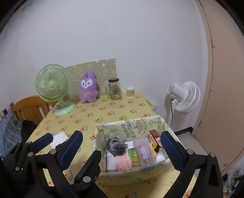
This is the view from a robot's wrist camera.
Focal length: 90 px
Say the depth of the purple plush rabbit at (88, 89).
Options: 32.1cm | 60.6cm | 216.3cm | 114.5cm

60.6cm

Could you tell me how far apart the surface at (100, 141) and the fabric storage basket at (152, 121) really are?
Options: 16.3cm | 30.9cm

16.3cm

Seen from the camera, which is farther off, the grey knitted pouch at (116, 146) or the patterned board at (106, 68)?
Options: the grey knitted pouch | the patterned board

the patterned board

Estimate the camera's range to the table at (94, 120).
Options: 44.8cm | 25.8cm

44.8cm

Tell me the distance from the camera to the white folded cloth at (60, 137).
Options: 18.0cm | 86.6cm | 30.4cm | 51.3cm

30.4cm

